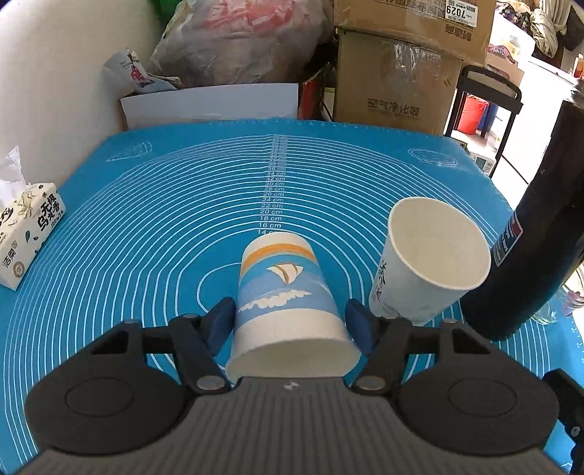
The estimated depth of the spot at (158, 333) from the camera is 8.5 cm.
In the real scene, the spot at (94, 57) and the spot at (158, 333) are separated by 54.1 cm, point to point.
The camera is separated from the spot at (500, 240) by 15.3 cm.
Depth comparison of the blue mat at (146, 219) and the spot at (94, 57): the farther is the spot at (94, 57).
